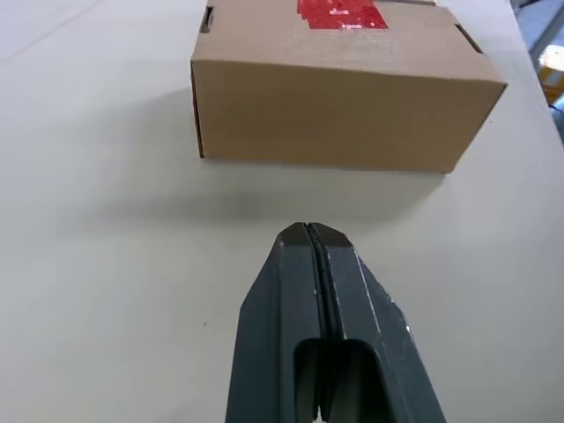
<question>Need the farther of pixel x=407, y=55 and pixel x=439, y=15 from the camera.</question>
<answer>pixel x=439, y=15</answer>
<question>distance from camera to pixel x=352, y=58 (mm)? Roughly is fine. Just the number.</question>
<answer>159</answer>
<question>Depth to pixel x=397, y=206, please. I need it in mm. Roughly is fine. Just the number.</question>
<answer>181</answer>
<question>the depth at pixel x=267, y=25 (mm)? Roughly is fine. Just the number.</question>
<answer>176</answer>
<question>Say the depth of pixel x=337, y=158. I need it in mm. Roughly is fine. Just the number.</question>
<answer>190</answer>
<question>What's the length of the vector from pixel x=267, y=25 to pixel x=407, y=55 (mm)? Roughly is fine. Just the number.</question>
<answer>71</answer>
